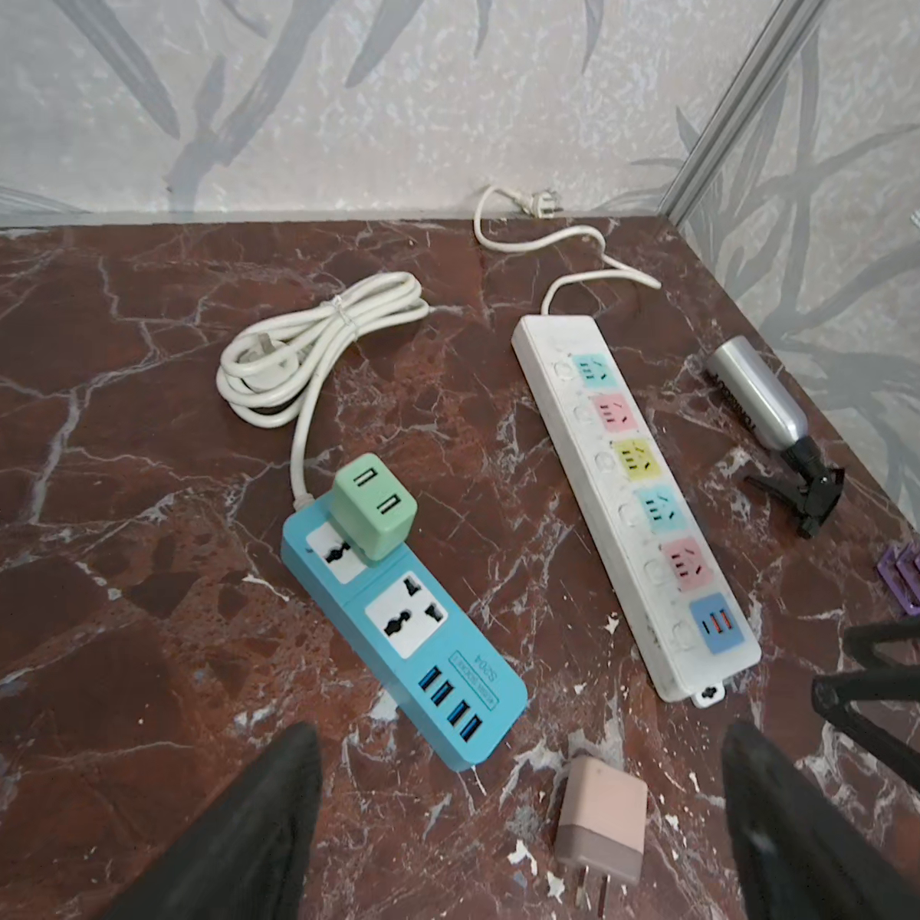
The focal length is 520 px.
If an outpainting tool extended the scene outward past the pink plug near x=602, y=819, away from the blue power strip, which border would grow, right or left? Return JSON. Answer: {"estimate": "right"}
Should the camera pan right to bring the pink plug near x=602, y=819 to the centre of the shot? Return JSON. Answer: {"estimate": "yes"}
